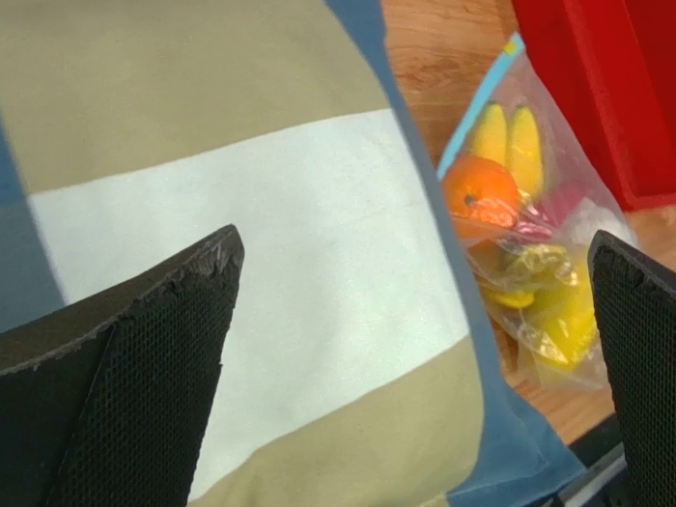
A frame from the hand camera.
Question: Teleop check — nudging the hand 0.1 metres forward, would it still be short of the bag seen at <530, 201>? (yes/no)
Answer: Yes

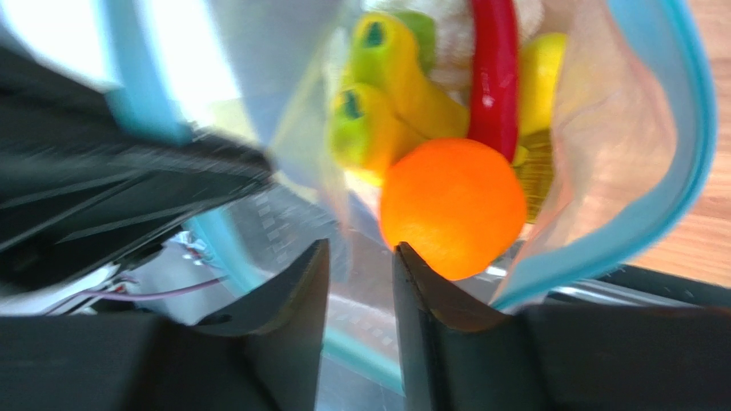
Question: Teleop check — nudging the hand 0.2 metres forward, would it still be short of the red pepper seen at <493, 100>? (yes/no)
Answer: No

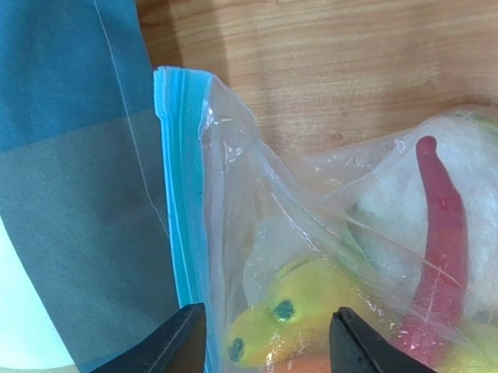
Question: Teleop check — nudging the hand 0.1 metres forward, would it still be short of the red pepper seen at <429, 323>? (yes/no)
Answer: No

